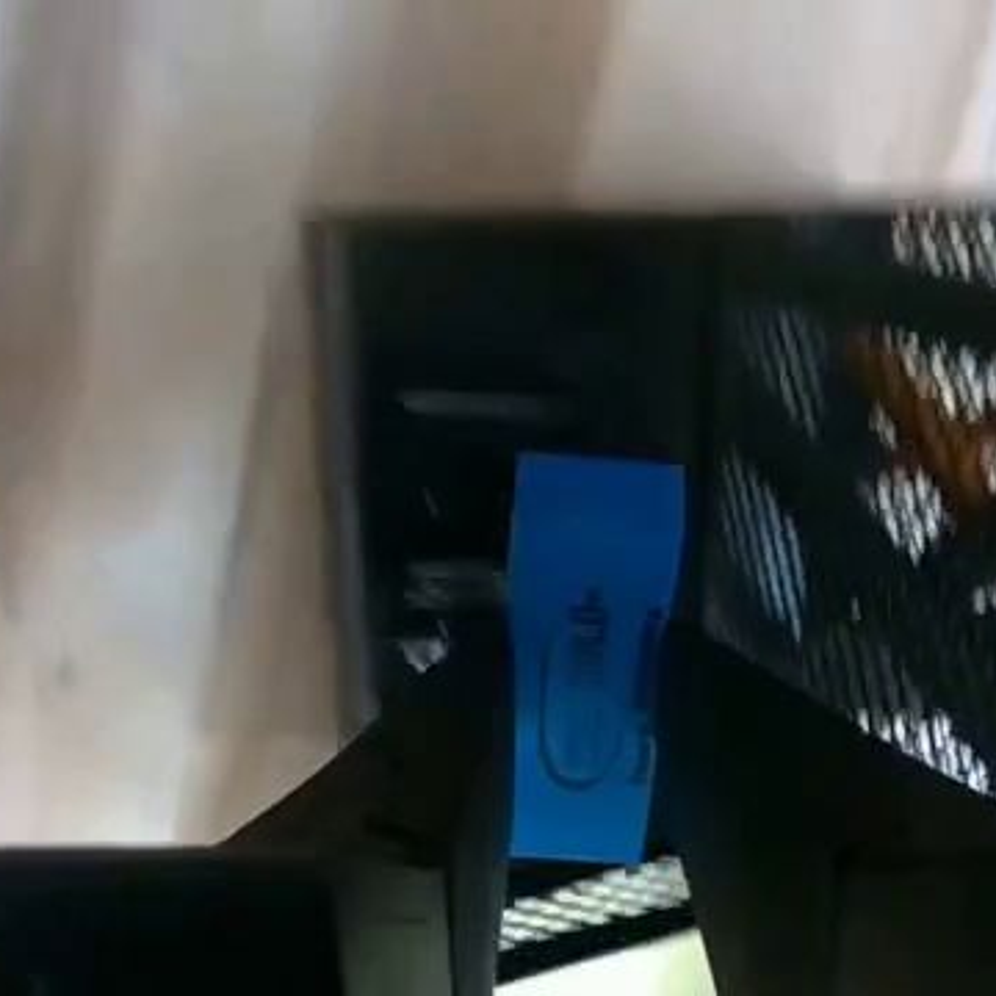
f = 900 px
the blue block depth value (centimetres) = 10.4
